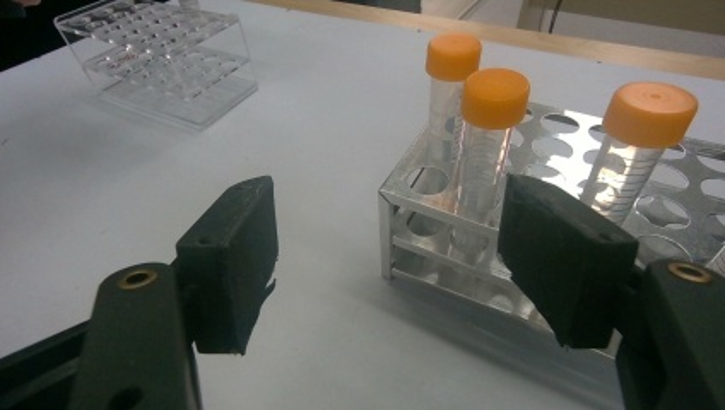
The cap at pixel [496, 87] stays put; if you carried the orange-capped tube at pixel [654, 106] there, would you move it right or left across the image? left
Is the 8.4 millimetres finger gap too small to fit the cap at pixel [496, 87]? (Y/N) Y
